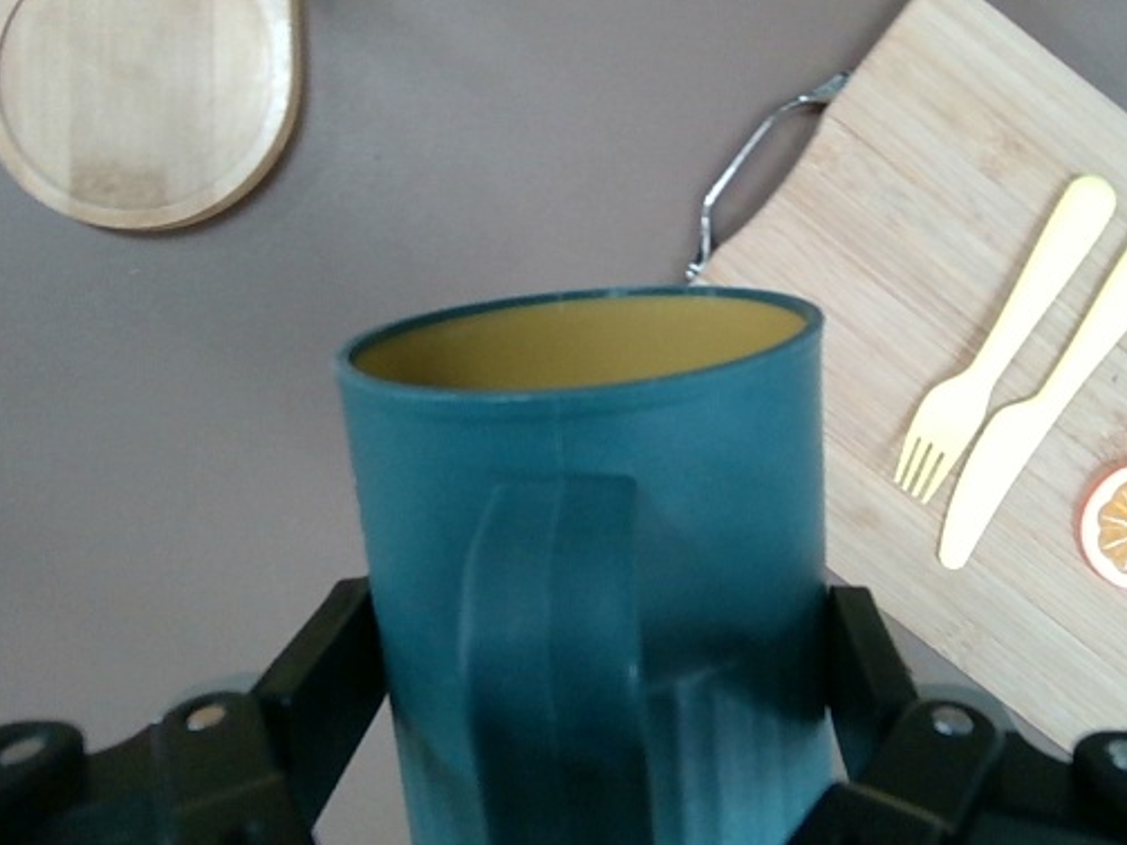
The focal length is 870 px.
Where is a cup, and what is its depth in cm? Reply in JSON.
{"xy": [590, 465], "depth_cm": 11.1}
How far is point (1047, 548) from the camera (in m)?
0.374
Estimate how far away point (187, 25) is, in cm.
37.7
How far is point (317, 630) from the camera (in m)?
0.133
